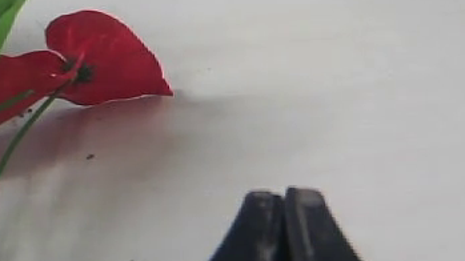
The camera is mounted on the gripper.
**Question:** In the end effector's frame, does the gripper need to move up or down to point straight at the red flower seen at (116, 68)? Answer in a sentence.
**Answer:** In the tool frame, pointing straight at the red flower seen at (116, 68) requires the gripper to move down.

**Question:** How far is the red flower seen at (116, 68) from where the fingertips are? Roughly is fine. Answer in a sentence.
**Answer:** From the fingertips, the distance to the red flower seen at (116, 68) comes to 32 cm.

